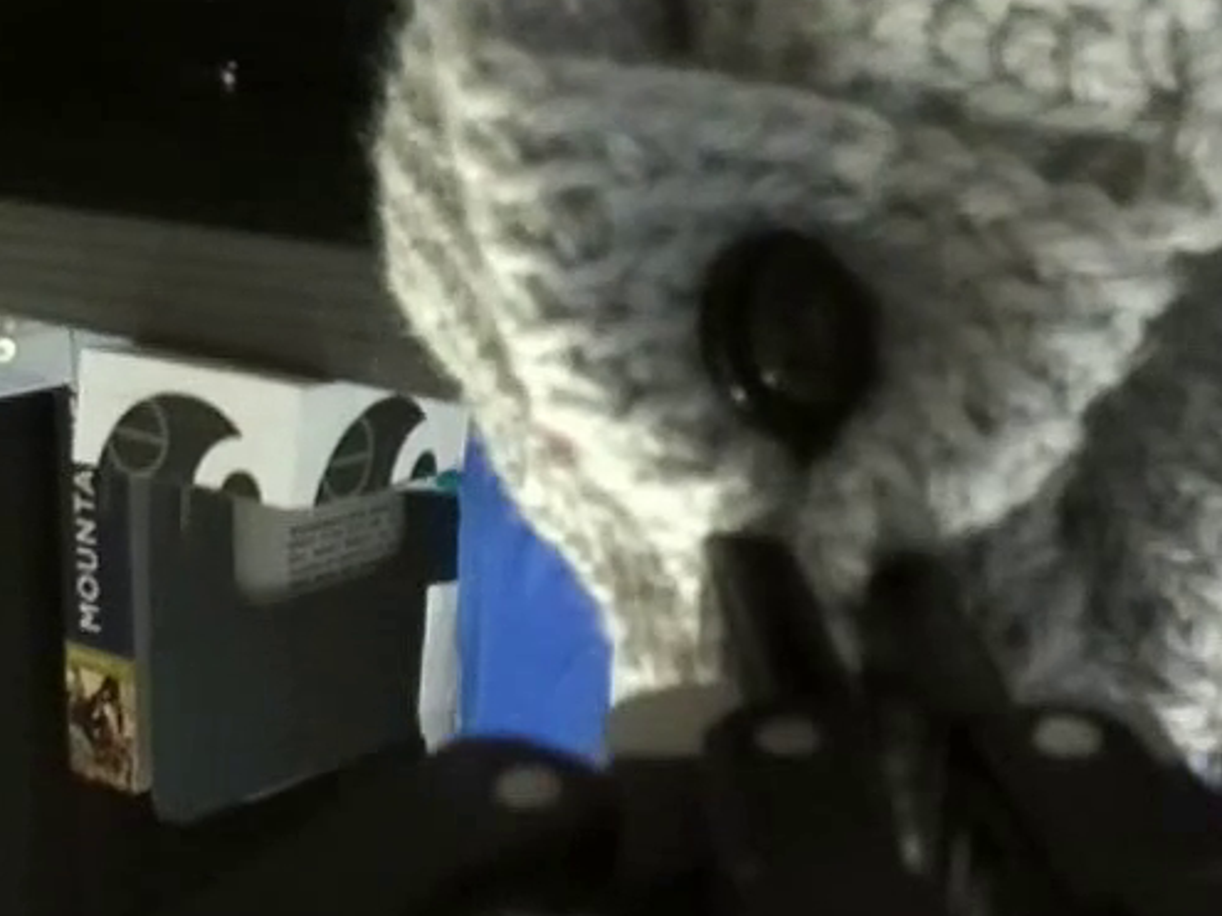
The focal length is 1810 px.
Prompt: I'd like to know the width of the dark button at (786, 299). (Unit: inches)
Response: ~0.7 inches.

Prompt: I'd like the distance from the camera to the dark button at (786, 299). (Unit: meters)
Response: ~0.155 meters.

